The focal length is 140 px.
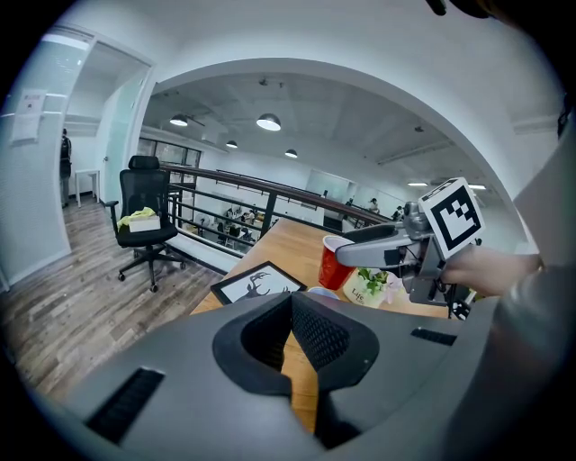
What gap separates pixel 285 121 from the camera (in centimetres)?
446.0

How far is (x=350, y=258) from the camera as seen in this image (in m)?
0.15

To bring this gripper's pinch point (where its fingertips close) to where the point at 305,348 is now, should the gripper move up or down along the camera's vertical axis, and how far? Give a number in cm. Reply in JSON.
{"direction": "down", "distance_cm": 3.3}

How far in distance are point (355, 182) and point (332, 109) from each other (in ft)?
11.51

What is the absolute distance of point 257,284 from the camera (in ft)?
1.10

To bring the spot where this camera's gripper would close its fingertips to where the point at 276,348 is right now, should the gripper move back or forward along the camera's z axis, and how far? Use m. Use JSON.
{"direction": "back", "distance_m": 0.030}

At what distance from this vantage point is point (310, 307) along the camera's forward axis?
0.275 feet

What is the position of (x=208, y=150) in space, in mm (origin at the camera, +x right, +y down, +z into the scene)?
(-4218, -4075, 5952)

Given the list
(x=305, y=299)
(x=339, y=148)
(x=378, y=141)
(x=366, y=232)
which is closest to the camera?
(x=305, y=299)

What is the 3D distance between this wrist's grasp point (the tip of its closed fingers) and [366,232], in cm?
18.4

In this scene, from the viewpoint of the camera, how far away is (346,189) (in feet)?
19.96

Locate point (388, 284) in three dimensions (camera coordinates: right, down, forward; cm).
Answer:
(23.0, 13.1, 26.1)

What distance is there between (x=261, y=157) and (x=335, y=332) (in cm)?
716.1

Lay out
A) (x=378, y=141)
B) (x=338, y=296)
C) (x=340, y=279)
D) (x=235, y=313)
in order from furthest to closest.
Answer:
(x=378, y=141)
(x=338, y=296)
(x=340, y=279)
(x=235, y=313)

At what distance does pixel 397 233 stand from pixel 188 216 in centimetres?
815.6

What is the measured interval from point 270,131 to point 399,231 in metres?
7.05

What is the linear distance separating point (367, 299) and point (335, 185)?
6.53 m

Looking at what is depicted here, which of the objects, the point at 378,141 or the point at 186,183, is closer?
the point at 378,141

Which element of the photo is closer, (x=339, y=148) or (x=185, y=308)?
(x=185, y=308)

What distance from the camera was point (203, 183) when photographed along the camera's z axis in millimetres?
6326

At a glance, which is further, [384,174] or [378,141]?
[384,174]

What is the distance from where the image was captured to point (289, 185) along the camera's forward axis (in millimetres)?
6492

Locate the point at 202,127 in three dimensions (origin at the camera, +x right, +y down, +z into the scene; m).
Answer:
(-2.958, -3.450, 3.530)

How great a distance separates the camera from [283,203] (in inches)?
263.48

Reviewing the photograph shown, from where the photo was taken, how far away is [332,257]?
19.3 centimetres

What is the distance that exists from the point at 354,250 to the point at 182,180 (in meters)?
6.97

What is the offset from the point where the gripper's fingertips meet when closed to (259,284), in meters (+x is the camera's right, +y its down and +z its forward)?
(-0.084, 0.093, 0.223)
